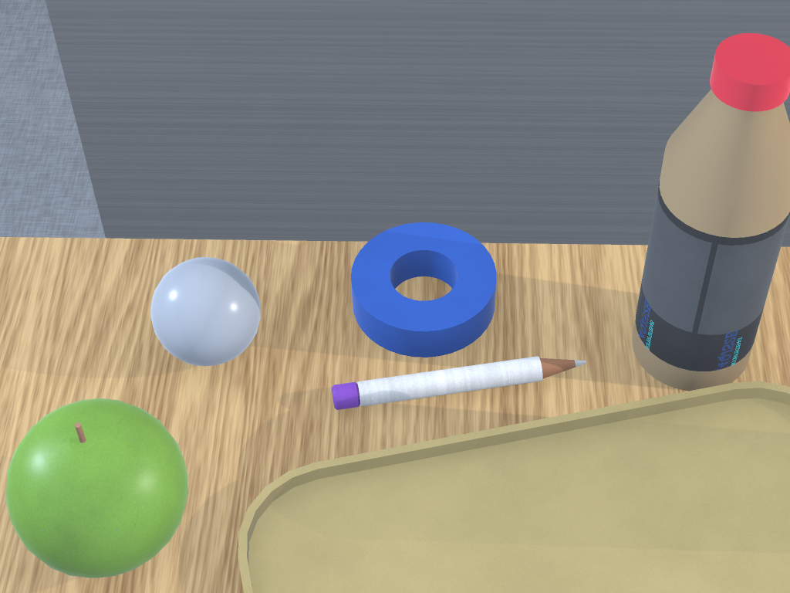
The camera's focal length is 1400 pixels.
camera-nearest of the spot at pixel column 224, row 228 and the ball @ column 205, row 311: The ball @ column 205, row 311.
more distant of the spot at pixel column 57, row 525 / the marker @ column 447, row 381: The marker @ column 447, row 381.
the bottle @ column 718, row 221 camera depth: 55.3 cm.
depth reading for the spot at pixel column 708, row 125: 53.9 cm.
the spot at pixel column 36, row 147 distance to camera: 199.3 cm.
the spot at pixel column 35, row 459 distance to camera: 54.2 cm.
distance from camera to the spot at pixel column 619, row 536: 58.3 cm.
